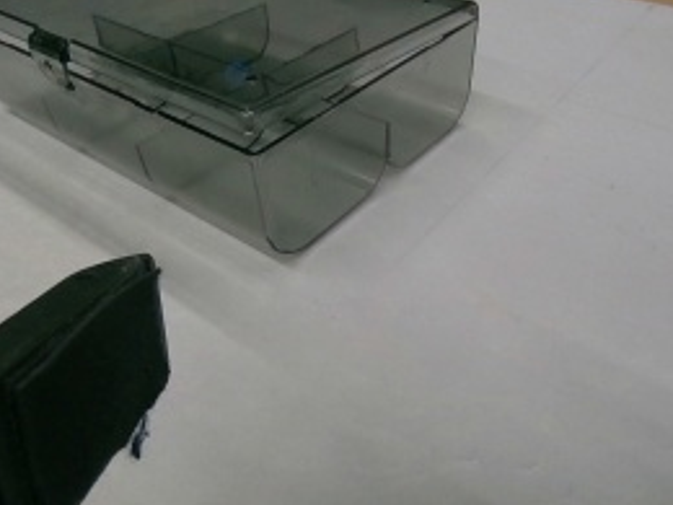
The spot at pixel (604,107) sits 24.5 cm from the camera.
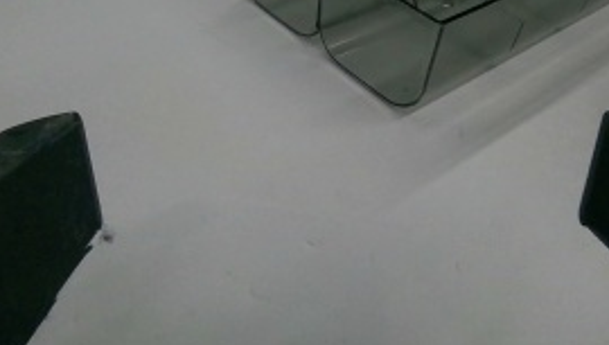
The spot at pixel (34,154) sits 7.0 cm from the camera.
